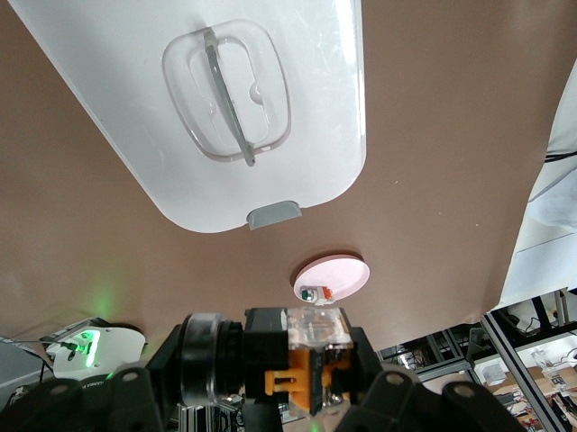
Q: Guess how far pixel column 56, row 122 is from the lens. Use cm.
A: Depth: 43.9cm.
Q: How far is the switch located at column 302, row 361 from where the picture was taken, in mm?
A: Roughly 125mm from the viewpoint.
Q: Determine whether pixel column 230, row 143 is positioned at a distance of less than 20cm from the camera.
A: No.
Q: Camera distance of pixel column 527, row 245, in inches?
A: 35.7in from the camera.
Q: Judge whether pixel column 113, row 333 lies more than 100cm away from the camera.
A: No.
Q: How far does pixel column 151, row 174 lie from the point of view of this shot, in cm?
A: It's 34.5cm away.
